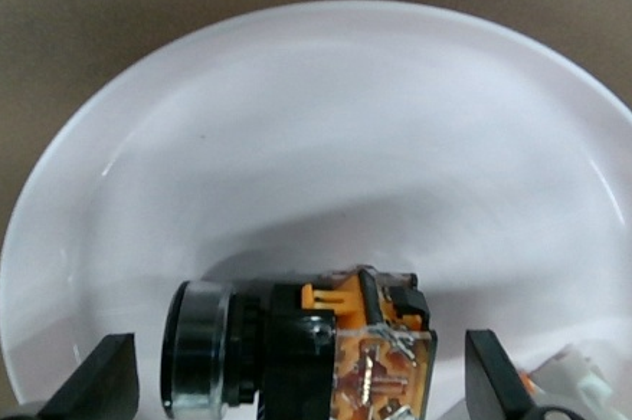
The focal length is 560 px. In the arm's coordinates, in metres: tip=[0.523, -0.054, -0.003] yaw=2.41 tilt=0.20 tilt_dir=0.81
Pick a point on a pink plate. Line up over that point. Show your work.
Pink plate: at (349, 153)
Spot straight below the gripper: (300, 341)
Offset right in the picture ~ 0.014 m
Offset up in the picture ~ 0.057 m
Picture right, in the arm's axes = (cos(yaw), sin(yaw)) = (cos(2.41), sin(2.41)) = (-0.744, 0.668)
Picture up, in the arm's axes = (-sin(yaw), cos(yaw)) = (-0.668, -0.744)
Move = offset right * picture right + offset up * picture up = 0.014 * (-0.744, 0.668) + 0.057 * (-0.668, -0.744) = (-0.048, -0.033) m
Goal = tip + move = (0.523, -0.054) + (-0.048, -0.033) = (0.475, -0.087) m
Distance to move = sqrt((-0.048)**2 + (-0.033)**2) = 0.058 m
Lined up already (within 0.02 m)? 0.058 >= 0.02, so no
